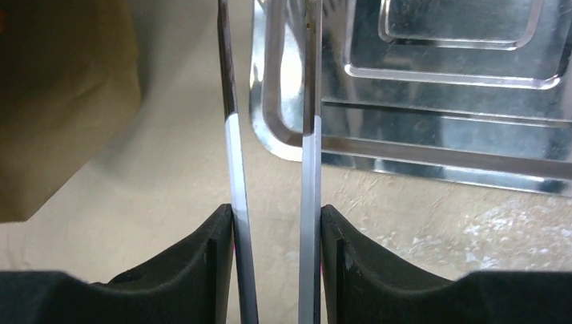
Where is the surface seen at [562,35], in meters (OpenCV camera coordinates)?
(0.160, -0.073, 0.203)

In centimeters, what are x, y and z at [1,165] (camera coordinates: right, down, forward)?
(-24.4, 0.3, 28.9)

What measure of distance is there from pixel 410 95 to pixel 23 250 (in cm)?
42.9

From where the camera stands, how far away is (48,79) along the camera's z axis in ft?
0.96

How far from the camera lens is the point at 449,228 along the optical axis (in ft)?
0.80

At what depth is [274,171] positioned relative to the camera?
10.71 inches

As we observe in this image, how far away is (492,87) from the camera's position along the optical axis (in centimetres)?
21.8

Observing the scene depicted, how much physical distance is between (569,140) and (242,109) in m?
0.22

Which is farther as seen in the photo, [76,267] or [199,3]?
[76,267]

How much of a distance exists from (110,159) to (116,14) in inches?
4.92

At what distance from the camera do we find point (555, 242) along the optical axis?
22.8cm

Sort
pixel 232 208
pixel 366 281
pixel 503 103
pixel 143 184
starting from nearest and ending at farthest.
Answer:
1. pixel 366 281
2. pixel 232 208
3. pixel 503 103
4. pixel 143 184

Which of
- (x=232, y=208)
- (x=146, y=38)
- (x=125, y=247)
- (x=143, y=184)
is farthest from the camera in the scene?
(x=125, y=247)

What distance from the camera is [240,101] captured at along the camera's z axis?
0.879ft

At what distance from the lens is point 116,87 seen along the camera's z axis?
0.28 metres

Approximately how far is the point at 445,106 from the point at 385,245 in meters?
0.11

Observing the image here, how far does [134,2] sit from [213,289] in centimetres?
26.1

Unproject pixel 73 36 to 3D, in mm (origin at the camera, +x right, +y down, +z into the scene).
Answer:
(-174, -102, 281)

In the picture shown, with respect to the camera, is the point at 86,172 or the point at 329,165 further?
the point at 86,172

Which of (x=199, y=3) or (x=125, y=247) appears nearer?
(x=199, y=3)

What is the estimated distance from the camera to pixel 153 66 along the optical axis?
28.1 centimetres

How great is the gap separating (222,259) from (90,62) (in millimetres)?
252

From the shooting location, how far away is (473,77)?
220mm
